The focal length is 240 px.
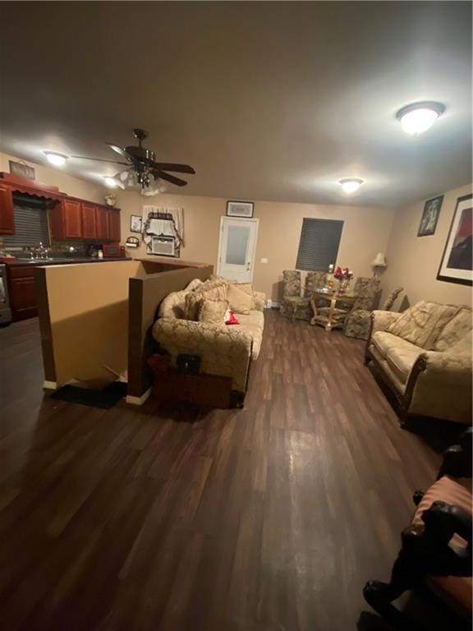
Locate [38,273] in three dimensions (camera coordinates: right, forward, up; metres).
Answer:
(-1.63, 1.98, 0.35)

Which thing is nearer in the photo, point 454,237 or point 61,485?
point 61,485

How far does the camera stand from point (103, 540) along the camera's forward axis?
3.79 ft

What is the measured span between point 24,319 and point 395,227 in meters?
7.10

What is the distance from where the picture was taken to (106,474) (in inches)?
58.1

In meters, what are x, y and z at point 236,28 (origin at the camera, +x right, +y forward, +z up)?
(0.00, 1.26, 1.50)

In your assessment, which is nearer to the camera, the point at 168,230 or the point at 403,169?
the point at 403,169

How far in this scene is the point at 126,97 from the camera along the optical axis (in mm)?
2006

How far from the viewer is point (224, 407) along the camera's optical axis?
2186 mm

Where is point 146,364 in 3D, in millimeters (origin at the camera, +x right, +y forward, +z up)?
(-799, 2148, -434)

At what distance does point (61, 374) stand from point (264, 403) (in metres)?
1.92

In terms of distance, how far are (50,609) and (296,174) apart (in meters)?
4.43

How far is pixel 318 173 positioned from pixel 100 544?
4.24 m

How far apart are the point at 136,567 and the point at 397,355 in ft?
8.61

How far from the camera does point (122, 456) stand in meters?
1.61

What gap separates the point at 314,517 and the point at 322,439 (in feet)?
2.12

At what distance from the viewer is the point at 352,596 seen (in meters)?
1.04

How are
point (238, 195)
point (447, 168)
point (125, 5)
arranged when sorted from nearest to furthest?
point (125, 5)
point (447, 168)
point (238, 195)

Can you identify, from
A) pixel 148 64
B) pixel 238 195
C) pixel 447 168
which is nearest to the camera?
pixel 148 64

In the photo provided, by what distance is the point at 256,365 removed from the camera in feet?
10.1

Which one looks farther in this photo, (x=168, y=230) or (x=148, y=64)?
(x=168, y=230)

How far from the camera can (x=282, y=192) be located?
4.68 m

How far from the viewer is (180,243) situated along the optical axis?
6066 mm
